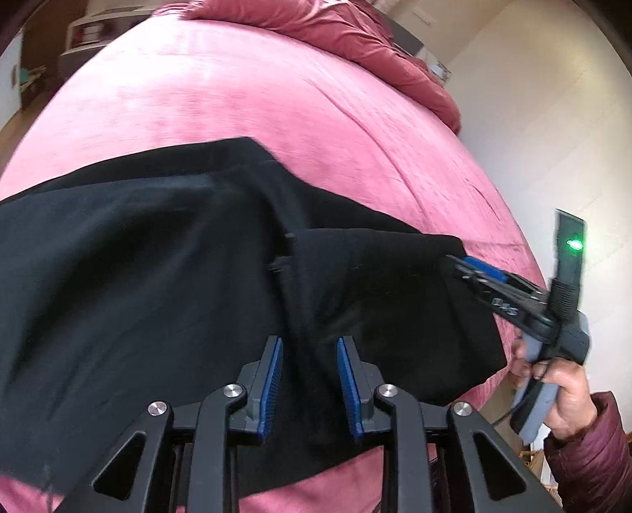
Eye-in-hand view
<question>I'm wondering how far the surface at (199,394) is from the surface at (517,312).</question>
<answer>That's roughly 25.3 centimeters.</answer>
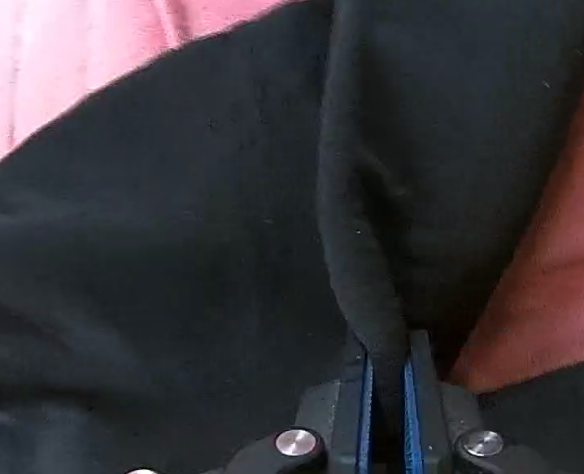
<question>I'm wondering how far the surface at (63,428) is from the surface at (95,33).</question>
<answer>That's roughly 16.1 centimeters.</answer>
